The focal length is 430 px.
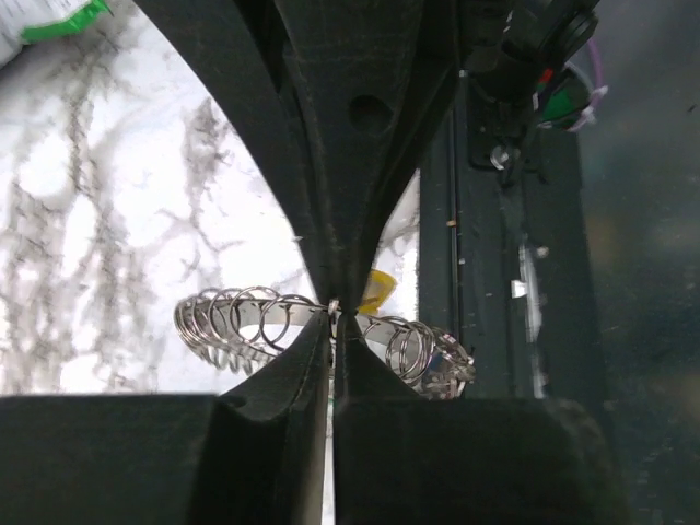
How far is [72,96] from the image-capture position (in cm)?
39.8

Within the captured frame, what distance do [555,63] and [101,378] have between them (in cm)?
44.0

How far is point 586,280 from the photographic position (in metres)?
0.38

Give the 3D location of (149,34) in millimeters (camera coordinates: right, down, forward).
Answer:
(-206, -237, 430)

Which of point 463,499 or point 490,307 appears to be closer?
point 463,499

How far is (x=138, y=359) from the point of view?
0.33 metres

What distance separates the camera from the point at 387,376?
8.8 centimetres

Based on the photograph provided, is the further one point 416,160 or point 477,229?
point 477,229

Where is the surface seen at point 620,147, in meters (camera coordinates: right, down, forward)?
(0.276, -0.124, 0.436)

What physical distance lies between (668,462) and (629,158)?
0.28 m

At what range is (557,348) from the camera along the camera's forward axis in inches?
14.21

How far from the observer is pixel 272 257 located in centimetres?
36.6

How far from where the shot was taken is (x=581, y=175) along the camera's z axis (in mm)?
419

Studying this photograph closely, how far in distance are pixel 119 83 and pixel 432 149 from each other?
309mm

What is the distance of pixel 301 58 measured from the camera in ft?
0.23

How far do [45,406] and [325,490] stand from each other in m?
0.04

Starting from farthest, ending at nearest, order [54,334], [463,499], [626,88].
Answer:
1. [626,88]
2. [54,334]
3. [463,499]
